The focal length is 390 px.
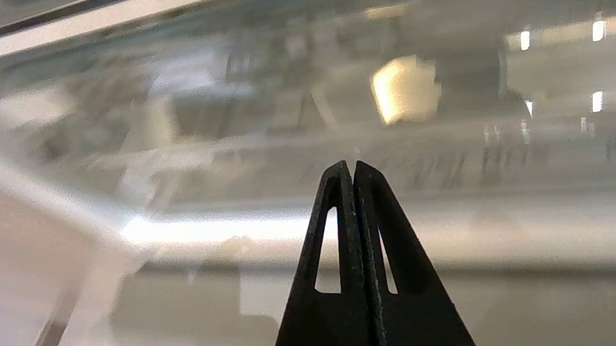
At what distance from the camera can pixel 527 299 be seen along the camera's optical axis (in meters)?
0.23

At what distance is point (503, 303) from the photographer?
233 mm

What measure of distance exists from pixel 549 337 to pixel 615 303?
0.04 meters

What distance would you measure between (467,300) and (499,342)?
0.03m

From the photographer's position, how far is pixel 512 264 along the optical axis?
233 mm

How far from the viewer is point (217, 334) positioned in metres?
0.29

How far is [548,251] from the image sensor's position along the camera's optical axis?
21.8 centimetres

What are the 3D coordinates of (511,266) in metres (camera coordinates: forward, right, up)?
(0.236, 0.126, -0.058)

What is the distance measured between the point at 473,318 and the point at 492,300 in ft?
0.05

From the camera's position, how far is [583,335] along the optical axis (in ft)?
0.69

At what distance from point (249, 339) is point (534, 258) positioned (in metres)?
0.20

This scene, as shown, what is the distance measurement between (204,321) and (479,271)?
0.670ft

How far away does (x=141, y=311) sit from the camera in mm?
326

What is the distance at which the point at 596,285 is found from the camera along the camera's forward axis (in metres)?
0.22

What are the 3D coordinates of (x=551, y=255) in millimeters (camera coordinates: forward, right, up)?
(220, 142, -48)

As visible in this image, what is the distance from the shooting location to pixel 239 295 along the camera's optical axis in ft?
0.99

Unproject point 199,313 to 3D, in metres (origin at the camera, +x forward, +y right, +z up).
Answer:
(0.306, -0.085, -0.111)
